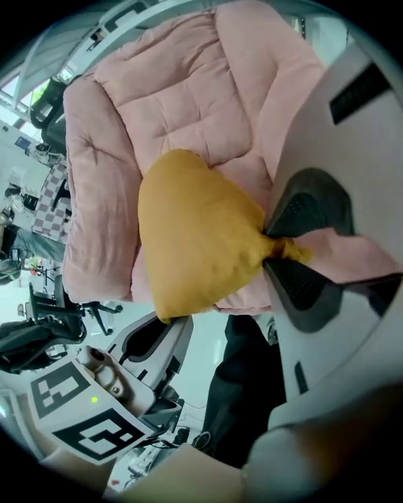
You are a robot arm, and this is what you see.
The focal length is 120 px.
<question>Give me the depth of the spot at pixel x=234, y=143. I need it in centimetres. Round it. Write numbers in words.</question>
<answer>twenty-four centimetres</answer>
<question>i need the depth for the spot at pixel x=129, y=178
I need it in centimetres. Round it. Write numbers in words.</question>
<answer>twenty-eight centimetres</answer>
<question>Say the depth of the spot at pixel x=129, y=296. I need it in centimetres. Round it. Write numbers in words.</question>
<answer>twenty-eight centimetres</answer>
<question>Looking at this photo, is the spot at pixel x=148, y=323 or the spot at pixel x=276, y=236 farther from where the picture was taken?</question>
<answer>the spot at pixel x=148, y=323</answer>
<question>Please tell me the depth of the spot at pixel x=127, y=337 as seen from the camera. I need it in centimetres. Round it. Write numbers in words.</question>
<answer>twelve centimetres</answer>
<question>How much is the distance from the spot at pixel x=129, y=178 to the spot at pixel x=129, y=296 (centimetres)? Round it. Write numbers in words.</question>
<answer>thirty-three centimetres</answer>
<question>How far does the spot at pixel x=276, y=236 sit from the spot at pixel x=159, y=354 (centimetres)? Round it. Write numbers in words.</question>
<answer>sixteen centimetres</answer>
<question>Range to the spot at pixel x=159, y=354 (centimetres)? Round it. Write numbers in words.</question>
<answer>nine centimetres</answer>
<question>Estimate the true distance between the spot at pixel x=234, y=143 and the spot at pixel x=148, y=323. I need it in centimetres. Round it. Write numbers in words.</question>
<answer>forty-two centimetres</answer>
